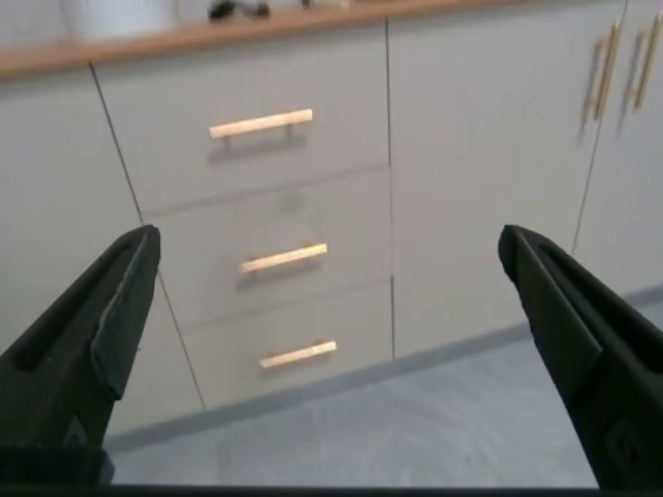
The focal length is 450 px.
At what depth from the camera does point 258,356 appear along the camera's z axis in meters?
0.800

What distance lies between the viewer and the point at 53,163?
54.9 centimetres

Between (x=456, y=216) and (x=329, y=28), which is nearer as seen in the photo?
(x=329, y=28)

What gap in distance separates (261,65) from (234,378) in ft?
1.750

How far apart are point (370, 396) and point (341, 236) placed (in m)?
0.400

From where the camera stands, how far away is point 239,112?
0.597 metres

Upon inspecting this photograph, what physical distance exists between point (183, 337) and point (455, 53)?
60.5 centimetres

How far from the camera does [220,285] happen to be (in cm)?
70.7

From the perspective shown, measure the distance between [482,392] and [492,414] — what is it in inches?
2.04

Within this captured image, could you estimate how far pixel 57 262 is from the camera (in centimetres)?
60.9

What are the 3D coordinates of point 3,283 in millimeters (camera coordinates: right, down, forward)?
(-462, 50, 598)

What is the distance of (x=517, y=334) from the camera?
1.072m

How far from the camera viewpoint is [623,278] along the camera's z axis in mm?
1047

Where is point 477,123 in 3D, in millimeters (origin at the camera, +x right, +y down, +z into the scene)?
(226, -196, 723)

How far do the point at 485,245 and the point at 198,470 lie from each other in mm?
684

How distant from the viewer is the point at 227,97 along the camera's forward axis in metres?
0.582

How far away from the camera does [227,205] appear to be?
650 mm

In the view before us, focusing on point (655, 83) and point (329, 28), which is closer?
point (329, 28)

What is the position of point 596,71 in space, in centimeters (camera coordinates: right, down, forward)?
(42.3, -28.5, 75.0)

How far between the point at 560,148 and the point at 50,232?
81.8 centimetres
